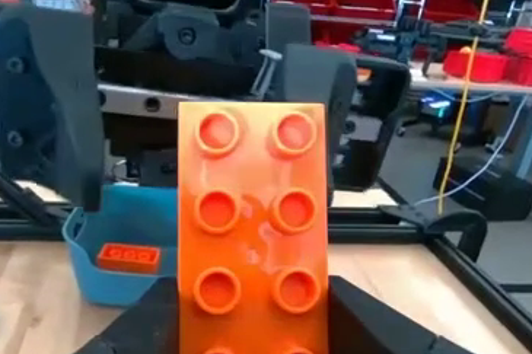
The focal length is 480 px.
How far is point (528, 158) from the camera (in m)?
2.995
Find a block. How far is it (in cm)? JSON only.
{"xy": [252, 248], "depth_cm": 10.0}
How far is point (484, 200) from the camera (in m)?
2.837
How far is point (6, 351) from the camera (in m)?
0.415
